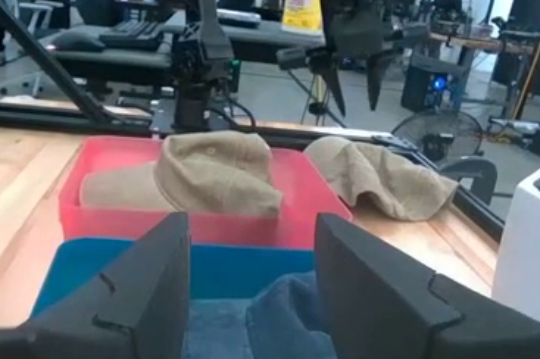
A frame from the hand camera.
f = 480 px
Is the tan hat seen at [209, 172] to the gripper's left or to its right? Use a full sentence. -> To grasp the tan hat seen at [209, 172], the jaws have to slide left.
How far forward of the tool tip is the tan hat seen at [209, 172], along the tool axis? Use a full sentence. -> Looking down the gripper's axis, the fingertips are behind the tan hat seen at [209, 172] by 30.5 centimeters.
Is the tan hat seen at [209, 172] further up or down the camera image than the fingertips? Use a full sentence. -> The tan hat seen at [209, 172] is further up in the camera image.
